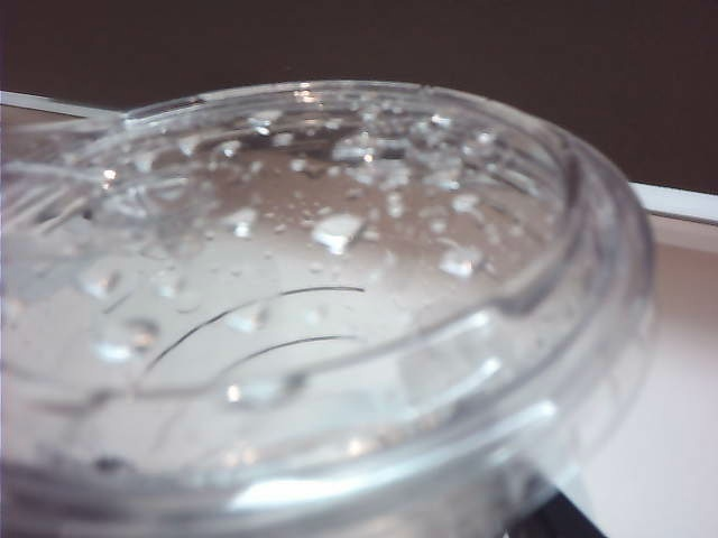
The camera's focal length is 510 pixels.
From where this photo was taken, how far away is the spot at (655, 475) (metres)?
Around 0.162 m.
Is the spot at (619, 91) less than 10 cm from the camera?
No.
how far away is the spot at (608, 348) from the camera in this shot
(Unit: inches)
Around 8.7 in.
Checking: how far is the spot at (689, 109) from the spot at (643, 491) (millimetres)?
Around 183 mm.
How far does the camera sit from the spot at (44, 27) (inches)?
Around 17.7 in.
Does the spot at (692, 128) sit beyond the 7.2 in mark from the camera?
Yes.
